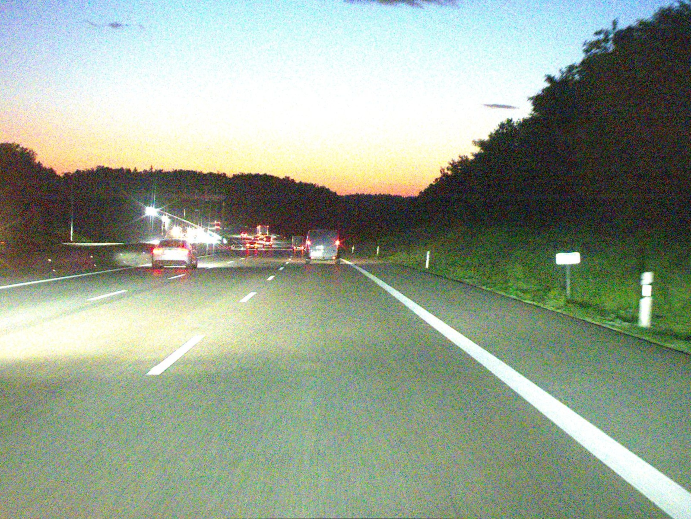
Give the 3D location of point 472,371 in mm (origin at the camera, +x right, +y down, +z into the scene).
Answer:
(1459, 1279, 17024)

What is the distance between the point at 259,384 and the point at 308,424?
3319 millimetres

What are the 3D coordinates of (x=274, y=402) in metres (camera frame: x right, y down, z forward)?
(-0.66, 1.32, 13.78)

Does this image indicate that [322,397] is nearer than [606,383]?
Yes

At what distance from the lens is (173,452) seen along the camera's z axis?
10.4 metres

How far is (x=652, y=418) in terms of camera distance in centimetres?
1279

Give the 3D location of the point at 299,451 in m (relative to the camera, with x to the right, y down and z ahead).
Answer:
(-0.33, 1.35, 10.51)

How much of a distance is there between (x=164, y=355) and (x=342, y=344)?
128 inches

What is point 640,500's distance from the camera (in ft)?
28.6

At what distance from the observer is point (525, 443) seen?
1115 cm

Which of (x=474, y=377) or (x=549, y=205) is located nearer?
(x=474, y=377)

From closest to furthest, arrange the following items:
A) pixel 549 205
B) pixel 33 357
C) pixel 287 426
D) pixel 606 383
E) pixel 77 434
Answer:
1. pixel 77 434
2. pixel 287 426
3. pixel 606 383
4. pixel 33 357
5. pixel 549 205

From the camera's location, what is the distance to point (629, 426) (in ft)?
40.3

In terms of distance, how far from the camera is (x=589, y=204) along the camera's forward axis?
68706 millimetres

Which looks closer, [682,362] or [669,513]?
[669,513]

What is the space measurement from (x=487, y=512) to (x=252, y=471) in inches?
77.1

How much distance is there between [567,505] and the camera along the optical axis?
868cm

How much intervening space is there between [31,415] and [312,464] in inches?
135

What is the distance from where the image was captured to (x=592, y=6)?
967 inches

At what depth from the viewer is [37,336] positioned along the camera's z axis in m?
21.5

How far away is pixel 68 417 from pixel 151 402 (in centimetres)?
137

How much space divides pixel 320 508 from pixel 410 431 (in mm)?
3360

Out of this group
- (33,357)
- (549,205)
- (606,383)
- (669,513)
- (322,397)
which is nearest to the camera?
(669,513)
